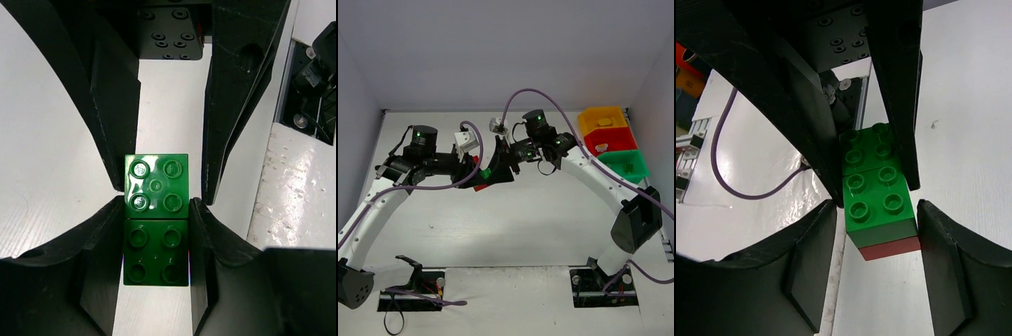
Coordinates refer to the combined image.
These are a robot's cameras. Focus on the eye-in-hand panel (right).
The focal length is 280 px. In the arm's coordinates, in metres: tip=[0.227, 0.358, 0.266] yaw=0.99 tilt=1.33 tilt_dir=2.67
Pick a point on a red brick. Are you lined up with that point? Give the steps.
Red brick: at (892, 247)
Where the gripper would land if lowered straight down: (876, 205)
Offset right in the image ≈ 0.008 m
Offset up in the image ≈ -0.022 m
Image right, in the arm's axes = (cos(yaw), sin(yaw)) = (cos(0.99), sin(0.99)) = (0.549, 0.836)
Image up, in the arm's axes = (-sin(yaw), cos(yaw)) = (-0.836, 0.549)
Move = offset right × image right + offset up × image up = 0.008 × (0.549, 0.836) + (-0.022) × (-0.836, 0.549) = (0.023, -0.005) m
Goal = tip + move = (0.227, 0.358) + (0.023, -0.005) = (0.250, 0.353) m
Length of the move = √(0.023² + (-0.005)²) = 0.024 m
Lined up (within 0.02 m)? 0.024 ≥ 0.02, so no
